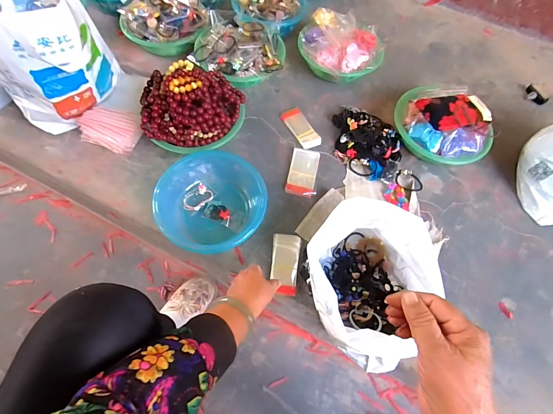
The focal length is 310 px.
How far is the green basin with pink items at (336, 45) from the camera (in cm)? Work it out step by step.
Edge pixels: (297, 44), (383, 44)
True span ≈ 24.6 cm
Span in the image = 383 - 297 = 86 px
Depth = focal length · true span / span in the image = 310 · 24.6 / 86 = 88.7 cm
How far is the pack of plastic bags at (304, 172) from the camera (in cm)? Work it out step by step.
Edge pixels: (308, 150), (299, 195)
True span ≈ 11.2 cm
Span in the image = √((308 - 299)² + (195 - 150)²) = 46 px
Depth = focal length · true span / span in the image = 310 · 11.2 / 46 = 75.5 cm
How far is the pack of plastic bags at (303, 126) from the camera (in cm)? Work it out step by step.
Edge pixels: (286, 110), (314, 147)
True span ≈ 12.0 cm
Span in the image = √((314 - 286)² + (147 - 110)²) = 46 px
Depth = focal length · true span / span in the image = 310 · 12.0 / 46 = 80.9 cm
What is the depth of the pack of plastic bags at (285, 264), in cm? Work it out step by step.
Edge pixels: (287, 234), (281, 294)
True span ≈ 12.9 cm
Span in the image = √((287 - 281)² + (294 - 234)²) = 60 px
Depth = focal length · true span / span in the image = 310 · 12.9 / 60 = 66.7 cm
